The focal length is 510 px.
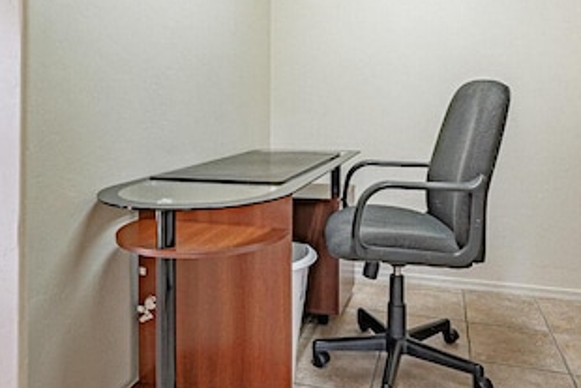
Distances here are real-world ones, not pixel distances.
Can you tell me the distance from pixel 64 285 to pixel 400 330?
1.17 metres

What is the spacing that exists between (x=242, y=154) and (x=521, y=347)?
1500 mm

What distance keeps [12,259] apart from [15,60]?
1.65 ft

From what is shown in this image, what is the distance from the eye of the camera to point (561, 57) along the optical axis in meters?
2.52

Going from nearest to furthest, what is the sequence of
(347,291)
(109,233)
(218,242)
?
(218,242), (109,233), (347,291)

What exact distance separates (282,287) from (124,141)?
700 mm

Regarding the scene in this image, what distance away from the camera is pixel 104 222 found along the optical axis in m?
1.64

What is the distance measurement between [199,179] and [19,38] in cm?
71

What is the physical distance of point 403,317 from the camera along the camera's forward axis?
1963mm

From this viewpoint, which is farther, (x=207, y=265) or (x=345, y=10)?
(x=345, y=10)

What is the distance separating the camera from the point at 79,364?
5.20 ft

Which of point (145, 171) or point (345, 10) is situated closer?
point (145, 171)

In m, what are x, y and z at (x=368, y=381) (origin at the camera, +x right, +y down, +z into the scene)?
(0.29, 0.67, 1.99)

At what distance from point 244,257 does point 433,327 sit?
3.07 ft

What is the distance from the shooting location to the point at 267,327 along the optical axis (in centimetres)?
168

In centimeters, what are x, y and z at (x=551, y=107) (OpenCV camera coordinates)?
(134, -45, 258)

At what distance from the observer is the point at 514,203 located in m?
2.72

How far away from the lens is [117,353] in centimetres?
176

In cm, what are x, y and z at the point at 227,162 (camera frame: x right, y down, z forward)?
(-28, -15, 227)

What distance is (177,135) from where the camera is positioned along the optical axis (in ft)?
6.62

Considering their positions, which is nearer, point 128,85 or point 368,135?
point 128,85

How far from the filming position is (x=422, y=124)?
2.81 meters

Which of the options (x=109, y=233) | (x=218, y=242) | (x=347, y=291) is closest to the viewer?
(x=218, y=242)
